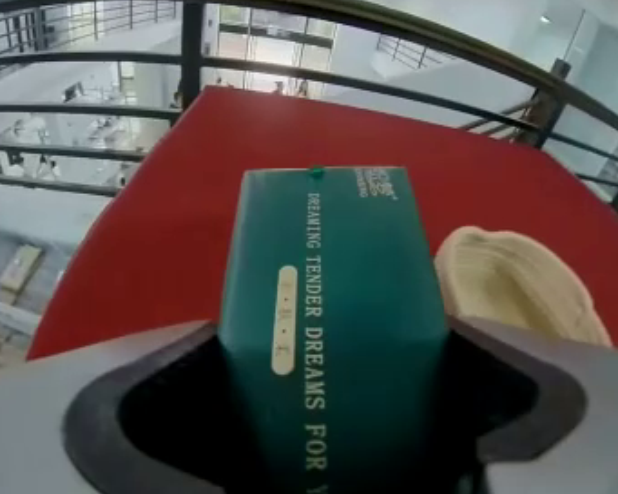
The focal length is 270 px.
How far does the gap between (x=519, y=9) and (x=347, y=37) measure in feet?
14.404

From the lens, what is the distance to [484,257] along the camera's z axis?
9.81 inches

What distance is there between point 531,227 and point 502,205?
73 millimetres

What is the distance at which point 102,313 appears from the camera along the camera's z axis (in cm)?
22.3

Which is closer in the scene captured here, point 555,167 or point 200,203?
point 200,203

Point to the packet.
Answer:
[332, 317]

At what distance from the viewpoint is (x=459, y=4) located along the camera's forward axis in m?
3.020

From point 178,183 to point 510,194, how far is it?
0.654 m

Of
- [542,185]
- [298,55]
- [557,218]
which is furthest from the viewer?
[298,55]

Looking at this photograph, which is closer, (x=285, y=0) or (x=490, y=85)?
(x=285, y=0)

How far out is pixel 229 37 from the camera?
5.705 meters

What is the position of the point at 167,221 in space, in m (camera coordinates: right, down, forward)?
(-0.167, -0.025, 0.308)

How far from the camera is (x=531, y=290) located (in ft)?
0.762

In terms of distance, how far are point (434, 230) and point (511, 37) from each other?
14.657 ft

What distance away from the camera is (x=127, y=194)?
32.2 cm

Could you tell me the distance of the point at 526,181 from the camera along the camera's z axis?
0.578 meters

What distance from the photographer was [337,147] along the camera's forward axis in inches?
19.99

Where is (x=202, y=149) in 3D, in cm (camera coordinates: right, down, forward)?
(-18.0, -15.5, 41.8)
